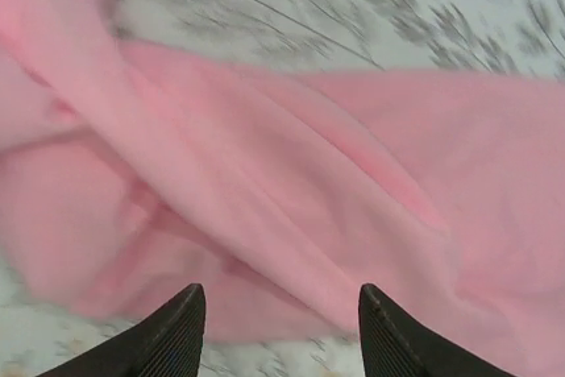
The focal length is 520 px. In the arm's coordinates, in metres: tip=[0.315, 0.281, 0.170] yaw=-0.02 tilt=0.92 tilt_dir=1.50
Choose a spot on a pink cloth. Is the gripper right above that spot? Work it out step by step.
Pink cloth: pixel (526, 214)
Where the gripper would land: (267, 279)
Offset right in the picture ≈ 0.156 m
Offset up in the picture ≈ 0.037 m
Picture right, in the arm's axes = (cos(yaw), sin(yaw)) = (cos(-0.02), sin(-0.02)) = (1.000, -0.020)
Picture up, in the arm's axes = (-sin(yaw), cos(yaw)) = (0.020, 1.000)
Move = offset right × picture right + offset up × picture up = 0.156 × (1.000, -0.020) + 0.037 × (0.020, 1.000) = (0.157, 0.034) m
Goal = tip + move = (0.315, 0.281) + (0.157, 0.034) = (0.472, 0.315) m
Length of the move = √(0.157² + 0.034²) = 0.161 m
Lined up (within 0.02 m)? 0.161 ≥ 0.02, so no
